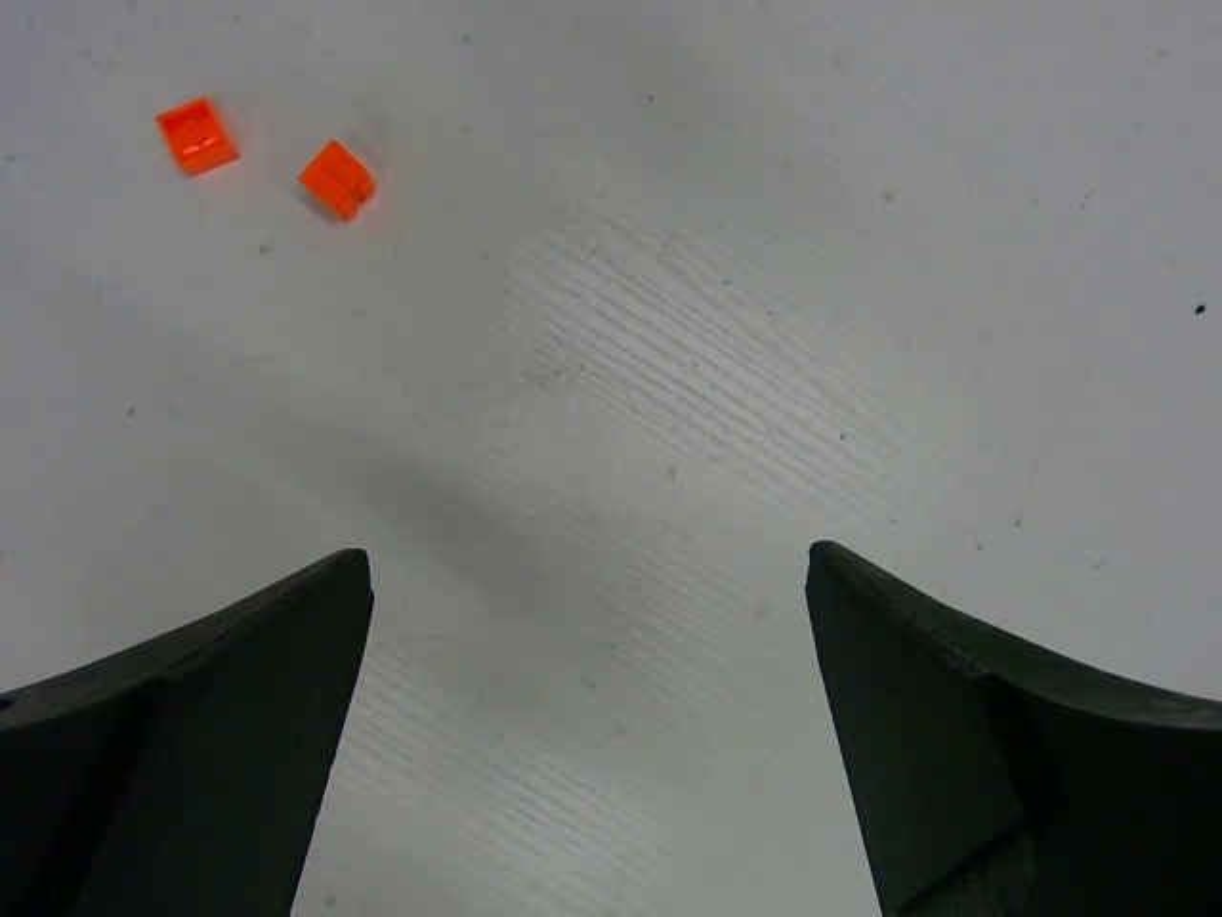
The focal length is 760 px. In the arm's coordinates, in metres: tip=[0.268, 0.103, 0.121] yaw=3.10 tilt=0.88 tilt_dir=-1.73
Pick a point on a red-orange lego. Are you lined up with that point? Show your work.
Red-orange lego: pixel (193, 128)
Where the gripper would land if lowered straight down: (558, 522)
Gap right in the image: about -0.107 m
Gap up in the image: about 0.120 m
Image right, in the arm's axes = (cos(yaw), sin(yaw)) = (cos(3.10), sin(3.10)) = (-0.999, 0.042)
Image up, in the arm's axes = (-sin(yaw), cos(yaw)) = (-0.042, -0.999)
Move = gap right * image right + gap up * image up = -0.107 * (-0.999, 0.042) + 0.120 * (-0.042, -0.999) = (0.102, -0.124) m
New position = tip + move = (0.268, 0.103) + (0.102, -0.124) = (0.370, -0.021) m
Length of the move = sqrt(0.102^2 + (-0.124)^2) = 0.161 m
Lined up (within 0.02 m)? 0.161 >= 0.02, so no
